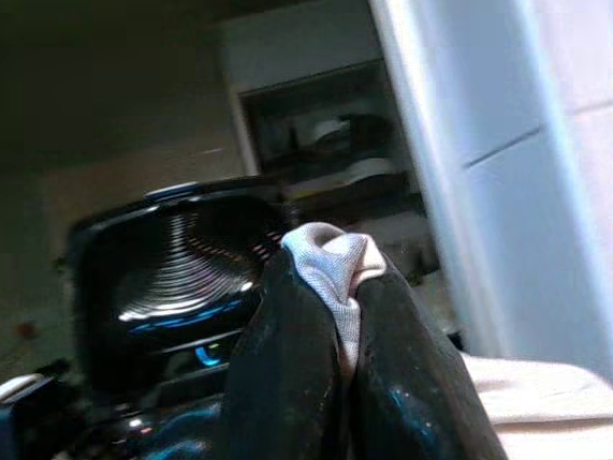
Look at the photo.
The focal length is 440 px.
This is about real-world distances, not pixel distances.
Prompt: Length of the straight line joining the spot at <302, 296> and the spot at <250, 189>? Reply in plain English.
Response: Somewhere around 83.7 cm.

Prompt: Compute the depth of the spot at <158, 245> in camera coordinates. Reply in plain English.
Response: Somewhere near 85.9 cm.

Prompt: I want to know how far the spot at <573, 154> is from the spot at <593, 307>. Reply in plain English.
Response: Close to 9.6 cm.

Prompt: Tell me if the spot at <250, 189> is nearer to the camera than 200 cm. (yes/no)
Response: yes

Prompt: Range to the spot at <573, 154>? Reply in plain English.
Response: The spot at <573, 154> sits about 27.9 cm away.

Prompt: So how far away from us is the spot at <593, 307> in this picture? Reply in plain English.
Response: Its depth is about 27.2 cm.

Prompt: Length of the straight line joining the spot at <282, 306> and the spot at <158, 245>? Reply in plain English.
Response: Around 84.3 cm, point to point.

